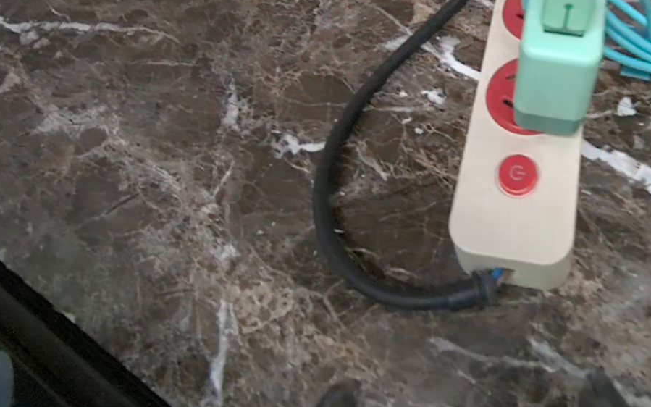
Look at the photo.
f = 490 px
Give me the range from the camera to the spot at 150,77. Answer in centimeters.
31.1 cm

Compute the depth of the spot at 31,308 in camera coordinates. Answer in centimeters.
27.0 cm

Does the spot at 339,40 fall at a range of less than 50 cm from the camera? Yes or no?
yes

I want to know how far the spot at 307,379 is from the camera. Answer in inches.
8.1 in

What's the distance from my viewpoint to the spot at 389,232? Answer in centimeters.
21.7 cm

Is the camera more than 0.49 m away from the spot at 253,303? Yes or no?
no

